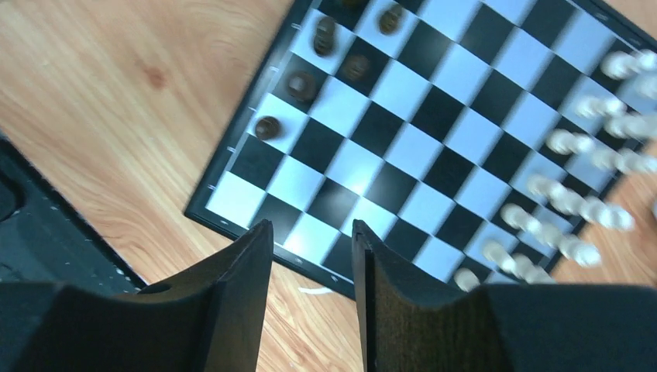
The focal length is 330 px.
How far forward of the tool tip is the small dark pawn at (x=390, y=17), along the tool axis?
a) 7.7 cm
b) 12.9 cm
b
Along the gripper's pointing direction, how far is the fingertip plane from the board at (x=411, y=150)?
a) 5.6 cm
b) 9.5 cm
b
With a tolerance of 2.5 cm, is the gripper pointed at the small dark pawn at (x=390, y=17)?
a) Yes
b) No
b
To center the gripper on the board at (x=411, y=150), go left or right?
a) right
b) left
a
